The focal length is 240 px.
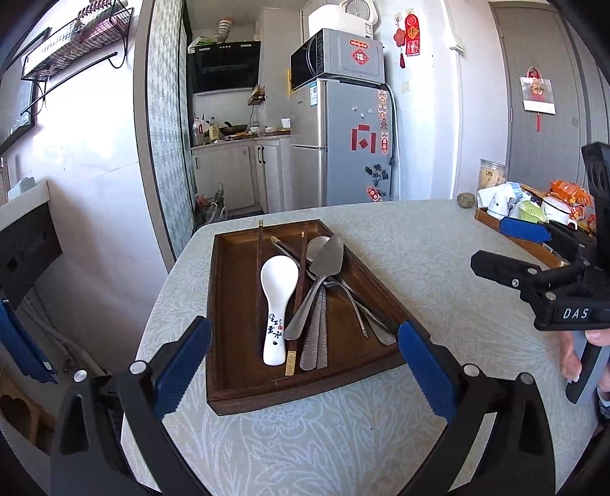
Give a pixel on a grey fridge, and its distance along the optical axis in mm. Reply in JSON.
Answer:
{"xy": [343, 145], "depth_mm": 932}

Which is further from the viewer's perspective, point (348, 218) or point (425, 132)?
point (425, 132)

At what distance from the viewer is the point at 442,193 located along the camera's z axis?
94.8cm

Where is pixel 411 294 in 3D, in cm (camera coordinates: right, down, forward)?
(12.9, 5.0, 25.5)

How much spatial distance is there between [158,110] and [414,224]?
115.0 cm

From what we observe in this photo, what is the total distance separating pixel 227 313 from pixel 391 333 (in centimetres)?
16.4

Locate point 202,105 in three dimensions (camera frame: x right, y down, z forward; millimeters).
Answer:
(-1094, -1599, 2004)

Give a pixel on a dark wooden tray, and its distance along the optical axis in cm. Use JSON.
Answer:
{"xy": [236, 305], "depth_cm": 24.1}

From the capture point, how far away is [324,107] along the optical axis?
82.7 cm

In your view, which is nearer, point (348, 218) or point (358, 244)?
point (358, 244)

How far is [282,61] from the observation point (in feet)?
5.479

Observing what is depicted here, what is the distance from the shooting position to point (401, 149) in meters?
1.021

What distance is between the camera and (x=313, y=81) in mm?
822

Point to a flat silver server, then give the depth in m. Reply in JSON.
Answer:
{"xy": [324, 263], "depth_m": 0.275}

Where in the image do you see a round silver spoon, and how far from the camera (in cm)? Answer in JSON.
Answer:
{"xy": [317, 246], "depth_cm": 30.4}

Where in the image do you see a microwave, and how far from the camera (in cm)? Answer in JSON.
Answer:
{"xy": [337, 59], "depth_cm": 72.9}

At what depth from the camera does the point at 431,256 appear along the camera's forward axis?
12.97 inches

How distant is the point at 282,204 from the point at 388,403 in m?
1.396

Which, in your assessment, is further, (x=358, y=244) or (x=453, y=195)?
(x=453, y=195)

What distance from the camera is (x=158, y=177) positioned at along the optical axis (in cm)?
81.8

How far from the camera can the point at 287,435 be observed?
12.6 cm

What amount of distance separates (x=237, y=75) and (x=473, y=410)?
2.808 meters

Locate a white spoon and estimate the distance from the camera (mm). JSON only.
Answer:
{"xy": [276, 305], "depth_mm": 220}
